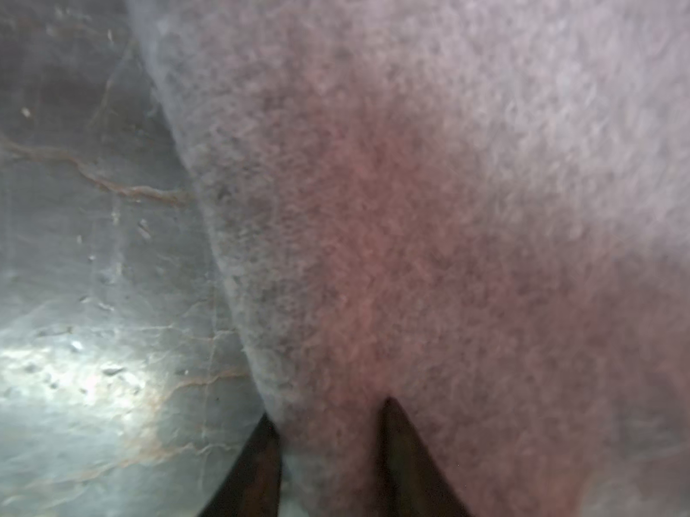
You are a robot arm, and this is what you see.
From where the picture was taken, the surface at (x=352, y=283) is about 85mm away.
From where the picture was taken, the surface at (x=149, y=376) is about 83mm away.
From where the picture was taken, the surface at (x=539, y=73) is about 100mm away.
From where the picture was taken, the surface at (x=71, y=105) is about 74mm away.
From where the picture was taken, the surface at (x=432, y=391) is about 94mm away.
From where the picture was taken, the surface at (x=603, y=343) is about 114mm away.
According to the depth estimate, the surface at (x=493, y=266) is 101mm from the camera.
